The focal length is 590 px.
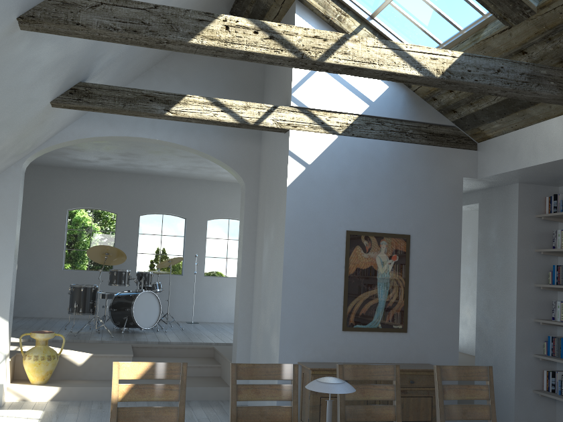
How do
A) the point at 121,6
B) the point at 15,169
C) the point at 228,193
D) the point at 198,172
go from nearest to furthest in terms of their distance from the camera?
the point at 121,6
the point at 15,169
the point at 198,172
the point at 228,193

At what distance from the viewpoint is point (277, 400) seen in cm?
390

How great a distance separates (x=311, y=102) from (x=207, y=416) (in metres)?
3.57

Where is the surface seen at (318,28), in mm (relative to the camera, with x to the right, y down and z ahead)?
(387, -1936, 6365)

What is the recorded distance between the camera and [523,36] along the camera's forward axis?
16.2 ft

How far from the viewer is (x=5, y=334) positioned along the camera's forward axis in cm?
643

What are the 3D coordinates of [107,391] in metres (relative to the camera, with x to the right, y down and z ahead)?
(-2.05, 2.13, 6.92)

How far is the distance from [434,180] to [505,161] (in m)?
0.74

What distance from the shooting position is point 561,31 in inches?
184

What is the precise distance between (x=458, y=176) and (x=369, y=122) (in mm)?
1190

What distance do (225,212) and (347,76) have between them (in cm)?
650

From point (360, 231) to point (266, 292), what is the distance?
1.26 m

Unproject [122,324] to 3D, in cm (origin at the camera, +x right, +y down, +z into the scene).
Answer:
(-261, 186, 965)

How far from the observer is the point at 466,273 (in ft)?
31.4

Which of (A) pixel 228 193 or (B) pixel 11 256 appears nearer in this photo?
(B) pixel 11 256

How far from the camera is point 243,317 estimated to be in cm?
716

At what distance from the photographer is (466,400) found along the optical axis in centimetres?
751

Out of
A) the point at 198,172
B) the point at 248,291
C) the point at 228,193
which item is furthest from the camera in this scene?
the point at 228,193

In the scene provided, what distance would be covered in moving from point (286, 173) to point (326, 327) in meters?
1.64

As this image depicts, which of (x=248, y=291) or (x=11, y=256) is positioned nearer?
(x=11, y=256)

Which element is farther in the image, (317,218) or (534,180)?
(534,180)

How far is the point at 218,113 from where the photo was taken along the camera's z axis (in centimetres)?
600

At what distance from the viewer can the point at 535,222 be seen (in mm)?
6892
